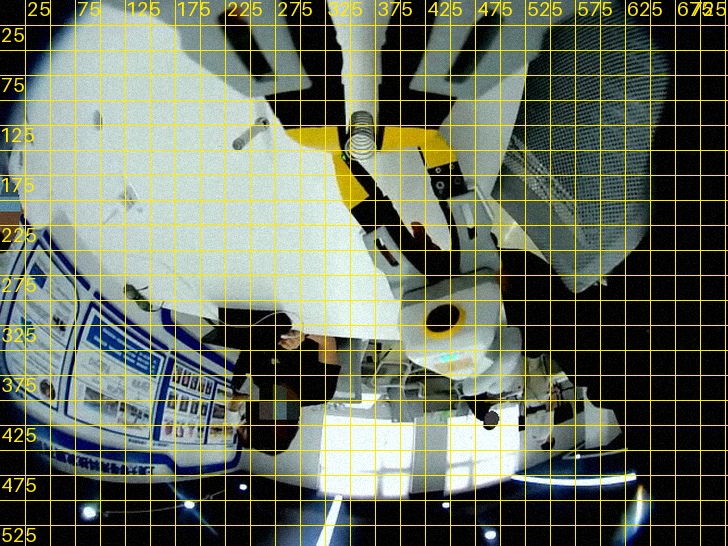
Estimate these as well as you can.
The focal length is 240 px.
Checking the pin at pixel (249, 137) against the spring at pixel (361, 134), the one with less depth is the spring.
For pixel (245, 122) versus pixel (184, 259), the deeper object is pixel (184, 259).
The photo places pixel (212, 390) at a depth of 269.7 centimetres.
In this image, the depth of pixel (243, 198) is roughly 29.5 centimetres.
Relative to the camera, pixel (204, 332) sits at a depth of 273.1 centimetres.
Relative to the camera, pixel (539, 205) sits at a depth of 20.9 centimetres.
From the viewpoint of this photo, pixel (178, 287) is 53.6 centimetres away.
